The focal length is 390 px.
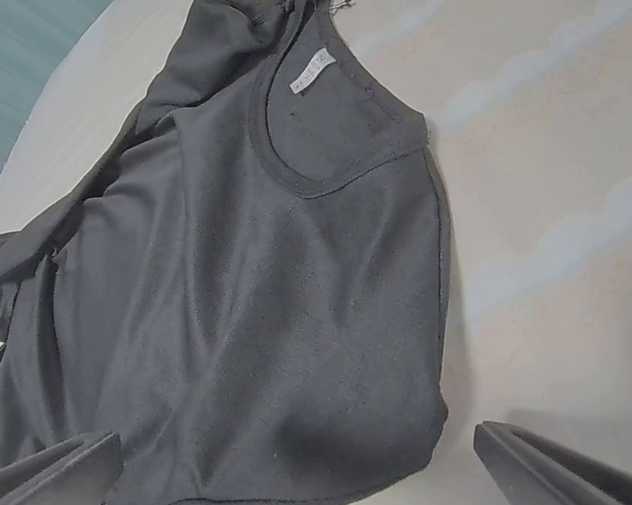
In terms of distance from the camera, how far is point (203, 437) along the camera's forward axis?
0.15 meters

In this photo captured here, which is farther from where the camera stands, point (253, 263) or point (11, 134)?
point (11, 134)

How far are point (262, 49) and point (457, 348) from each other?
22.8 cm

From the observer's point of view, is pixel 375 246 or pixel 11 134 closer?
pixel 375 246

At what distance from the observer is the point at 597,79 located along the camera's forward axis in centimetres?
12.5

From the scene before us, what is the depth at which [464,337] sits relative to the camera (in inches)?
4.91

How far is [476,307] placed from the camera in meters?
0.13

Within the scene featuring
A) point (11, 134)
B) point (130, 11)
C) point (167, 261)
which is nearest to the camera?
point (167, 261)

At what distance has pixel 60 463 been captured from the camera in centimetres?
6.7

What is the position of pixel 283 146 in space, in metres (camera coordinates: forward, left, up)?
(0.210, 0.017, 0.059)

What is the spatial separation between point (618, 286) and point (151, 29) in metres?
0.63

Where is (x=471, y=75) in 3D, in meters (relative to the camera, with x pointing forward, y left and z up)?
(0.160, -0.071, 0.079)

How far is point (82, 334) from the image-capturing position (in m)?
0.26

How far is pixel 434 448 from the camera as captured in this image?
0.12 m

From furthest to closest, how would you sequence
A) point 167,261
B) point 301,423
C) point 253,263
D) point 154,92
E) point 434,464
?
point 154,92 → point 167,261 → point 253,263 → point 301,423 → point 434,464

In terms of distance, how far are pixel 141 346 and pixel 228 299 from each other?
0.224ft

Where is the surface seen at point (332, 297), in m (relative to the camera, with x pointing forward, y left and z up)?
(0.150, -0.006, -0.018)

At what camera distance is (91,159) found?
0.41 meters

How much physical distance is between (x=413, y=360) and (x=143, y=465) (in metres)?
0.14

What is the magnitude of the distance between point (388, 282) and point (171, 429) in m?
0.12

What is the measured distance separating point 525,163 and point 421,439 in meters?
0.10

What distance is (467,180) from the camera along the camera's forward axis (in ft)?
0.47

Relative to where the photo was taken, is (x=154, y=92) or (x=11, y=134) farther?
(x=11, y=134)
